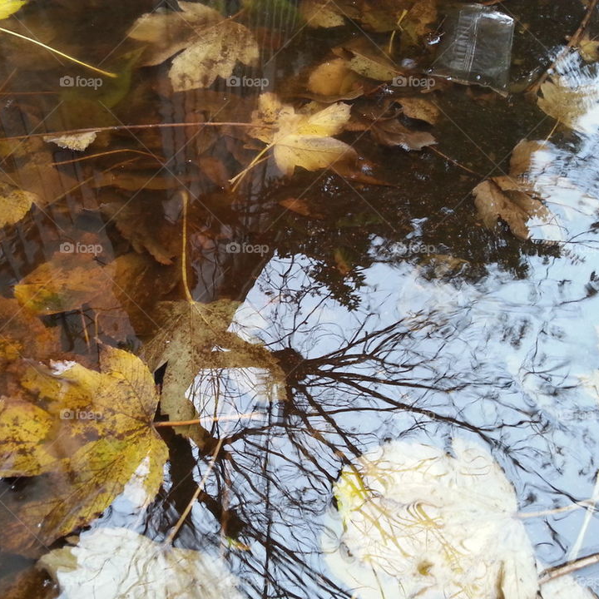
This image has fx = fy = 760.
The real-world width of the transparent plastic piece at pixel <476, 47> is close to 5.9 cm.
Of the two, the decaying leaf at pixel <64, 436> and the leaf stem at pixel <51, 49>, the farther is the leaf stem.
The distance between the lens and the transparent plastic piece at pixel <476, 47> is 55.9 cm.
